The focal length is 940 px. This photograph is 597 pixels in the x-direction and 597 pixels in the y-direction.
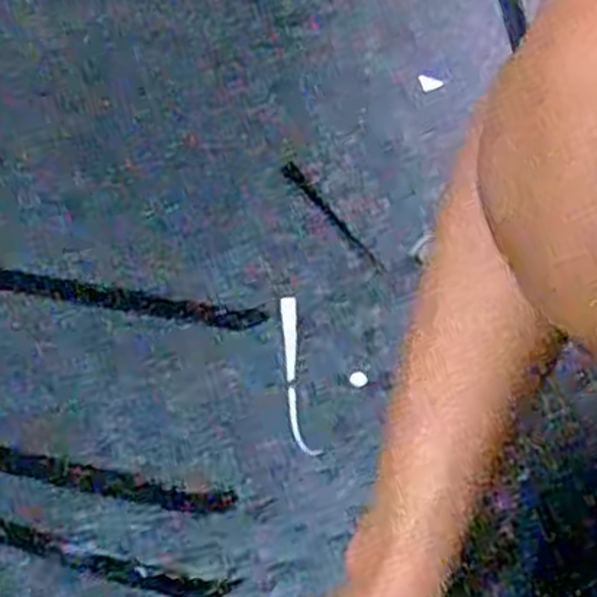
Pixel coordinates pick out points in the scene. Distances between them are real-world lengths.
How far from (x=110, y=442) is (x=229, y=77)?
277 millimetres

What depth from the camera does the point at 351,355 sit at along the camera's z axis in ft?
2.183

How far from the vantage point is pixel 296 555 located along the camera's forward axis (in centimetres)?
59.3

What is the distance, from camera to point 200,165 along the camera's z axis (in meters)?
0.713

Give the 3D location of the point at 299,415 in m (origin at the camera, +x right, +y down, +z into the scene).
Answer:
(0.001, 0.077, 0.638)

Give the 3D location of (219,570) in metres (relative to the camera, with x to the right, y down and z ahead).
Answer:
(-0.048, 0.164, 0.591)

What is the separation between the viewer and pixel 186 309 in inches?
26.71

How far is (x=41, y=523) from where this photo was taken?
1.971 feet

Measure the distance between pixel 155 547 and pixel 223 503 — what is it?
4.9 cm

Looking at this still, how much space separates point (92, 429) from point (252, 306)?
140 mm

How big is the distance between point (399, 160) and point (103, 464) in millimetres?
323

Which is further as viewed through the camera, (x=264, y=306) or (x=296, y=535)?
(x=264, y=306)

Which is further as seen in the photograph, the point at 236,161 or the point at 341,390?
the point at 236,161

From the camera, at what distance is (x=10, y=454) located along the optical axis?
62.6cm

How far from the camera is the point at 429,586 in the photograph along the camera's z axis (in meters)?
0.408

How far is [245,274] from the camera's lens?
0.694 m

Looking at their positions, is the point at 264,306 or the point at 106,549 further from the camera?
the point at 264,306

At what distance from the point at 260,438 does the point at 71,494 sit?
124 millimetres

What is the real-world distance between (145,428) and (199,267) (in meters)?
0.126

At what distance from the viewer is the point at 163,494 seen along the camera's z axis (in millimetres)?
617

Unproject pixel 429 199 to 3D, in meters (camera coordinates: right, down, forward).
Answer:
(0.104, -0.079, 0.737)
